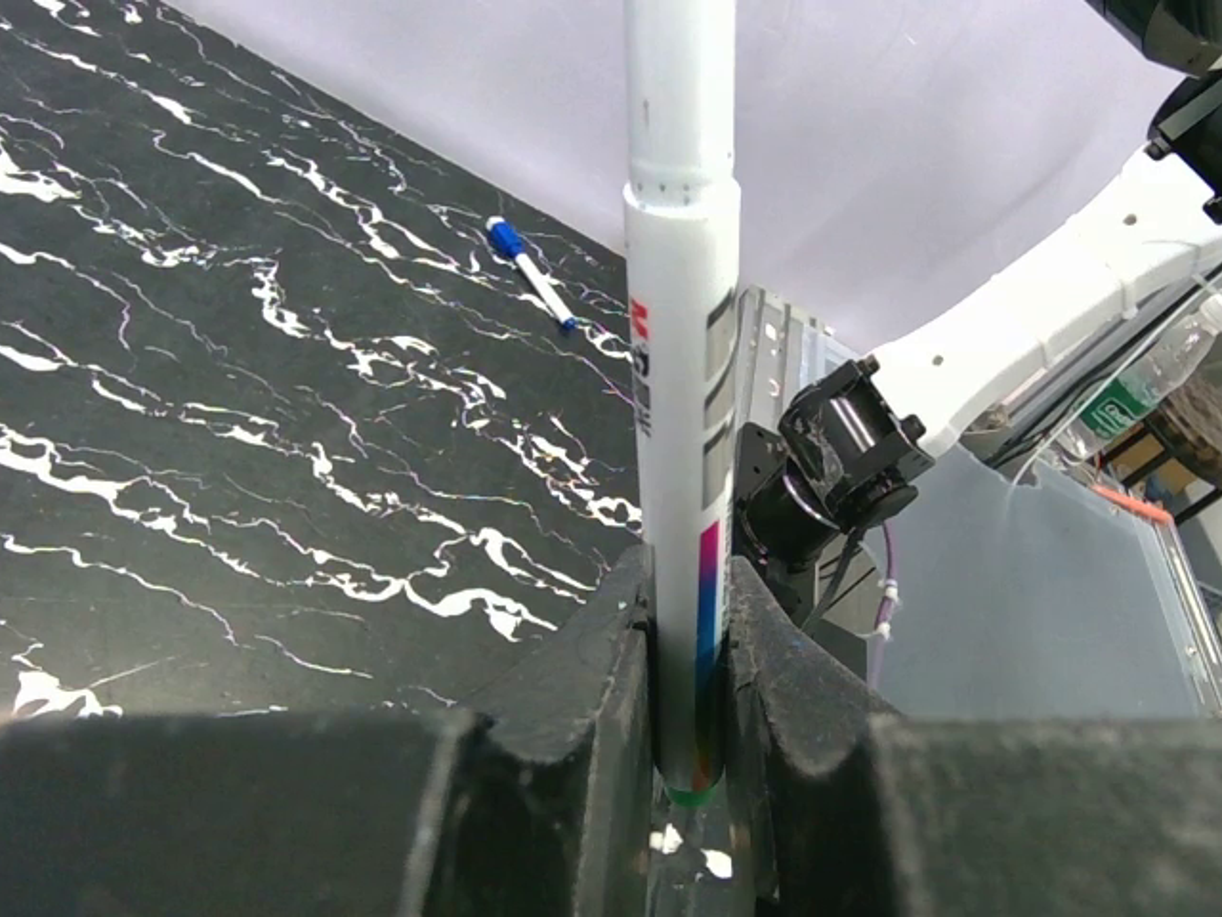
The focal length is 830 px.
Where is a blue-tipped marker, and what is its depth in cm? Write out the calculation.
Pixel: (505, 239)
Edge pixels: (489, 220), (575, 328)
Size in pixels = √((575 − 489)² + (328 − 220)²) = 138 px
True size ≈ 10.8 cm
Depth = focal length × true size ÷ size in pixels = 830 × 10.8 ÷ 138 = 65.0 cm
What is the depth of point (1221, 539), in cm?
249.1
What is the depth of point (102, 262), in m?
0.445
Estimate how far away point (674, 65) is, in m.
0.067
